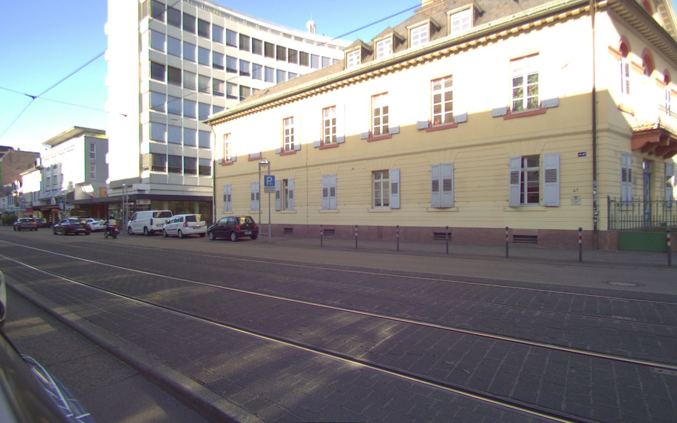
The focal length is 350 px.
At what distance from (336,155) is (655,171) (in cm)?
1511

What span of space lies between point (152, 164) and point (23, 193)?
5889 cm

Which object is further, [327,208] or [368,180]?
[327,208]

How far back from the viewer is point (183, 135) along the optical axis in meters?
40.0

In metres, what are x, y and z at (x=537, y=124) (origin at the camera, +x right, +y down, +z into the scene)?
(8.17, -3.36, 14.09)

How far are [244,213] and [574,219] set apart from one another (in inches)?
803

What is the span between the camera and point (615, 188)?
13.0 meters

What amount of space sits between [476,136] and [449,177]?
6.85 feet

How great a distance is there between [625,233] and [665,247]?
42.9 inches

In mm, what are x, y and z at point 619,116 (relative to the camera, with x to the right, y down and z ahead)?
(10786, -3432, 13256)

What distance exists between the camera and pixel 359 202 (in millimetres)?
19565

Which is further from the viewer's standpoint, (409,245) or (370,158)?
(370,158)

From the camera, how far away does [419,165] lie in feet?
56.8

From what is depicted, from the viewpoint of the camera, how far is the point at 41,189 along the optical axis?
6517 centimetres

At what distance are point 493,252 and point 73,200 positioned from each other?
203ft

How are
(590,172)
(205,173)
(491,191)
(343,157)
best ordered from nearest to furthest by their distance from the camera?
(590,172)
(491,191)
(343,157)
(205,173)

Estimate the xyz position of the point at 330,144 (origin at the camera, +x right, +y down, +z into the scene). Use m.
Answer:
(-0.13, -3.86, 21.16)

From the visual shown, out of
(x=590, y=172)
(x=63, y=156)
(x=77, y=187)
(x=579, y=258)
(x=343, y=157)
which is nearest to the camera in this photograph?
(x=579, y=258)

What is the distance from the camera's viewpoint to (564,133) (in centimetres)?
1346

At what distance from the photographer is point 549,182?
1373 centimetres

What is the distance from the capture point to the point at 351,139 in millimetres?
19946

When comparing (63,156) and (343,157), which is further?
(63,156)

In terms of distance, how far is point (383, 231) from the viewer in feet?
60.9
